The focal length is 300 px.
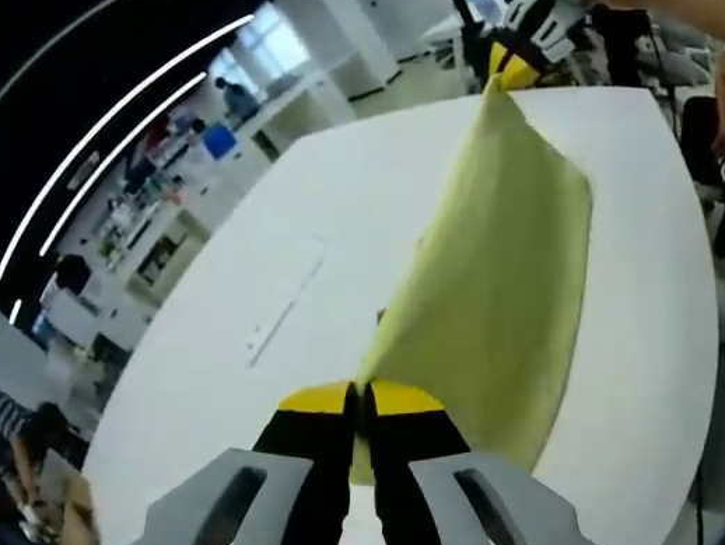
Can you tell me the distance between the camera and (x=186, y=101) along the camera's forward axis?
4041mm

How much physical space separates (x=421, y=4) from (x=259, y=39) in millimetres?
2634

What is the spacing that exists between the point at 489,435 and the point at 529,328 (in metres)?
0.088

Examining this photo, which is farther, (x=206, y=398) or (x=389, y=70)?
(x=389, y=70)

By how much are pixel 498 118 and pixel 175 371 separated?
0.728m

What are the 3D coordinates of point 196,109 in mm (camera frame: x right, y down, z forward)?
(-3026, -2917, 4194)

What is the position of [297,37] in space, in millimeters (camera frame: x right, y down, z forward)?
(-940, -3402, 3244)

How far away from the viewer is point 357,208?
0.543 metres

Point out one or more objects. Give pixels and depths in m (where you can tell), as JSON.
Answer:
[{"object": "white bench", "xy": [318, 248], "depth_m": 0.526}, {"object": "yellow garment", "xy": [500, 276]}]

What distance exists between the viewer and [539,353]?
20.4 centimetres

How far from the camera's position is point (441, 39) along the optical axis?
1577mm

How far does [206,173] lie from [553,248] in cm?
243.4

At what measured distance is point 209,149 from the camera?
82.02 inches

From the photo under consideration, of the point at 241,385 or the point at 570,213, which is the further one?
the point at 241,385

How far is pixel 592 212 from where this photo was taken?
0.276m

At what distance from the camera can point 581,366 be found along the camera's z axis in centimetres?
20.4

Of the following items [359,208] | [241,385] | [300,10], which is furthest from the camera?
[300,10]

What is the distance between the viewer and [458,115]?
0.573m
